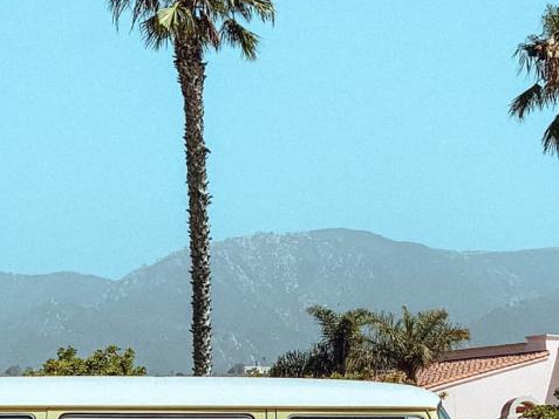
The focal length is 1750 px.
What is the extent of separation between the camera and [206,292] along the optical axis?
39.0 metres

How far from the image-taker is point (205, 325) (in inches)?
1510

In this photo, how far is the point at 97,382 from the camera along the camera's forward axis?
1285cm

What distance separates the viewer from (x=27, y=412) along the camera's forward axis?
12647mm

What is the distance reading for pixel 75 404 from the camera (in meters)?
12.7

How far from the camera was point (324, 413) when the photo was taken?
41.8ft

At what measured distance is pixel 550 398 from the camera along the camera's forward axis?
3078 inches

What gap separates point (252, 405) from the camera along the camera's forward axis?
1273 centimetres
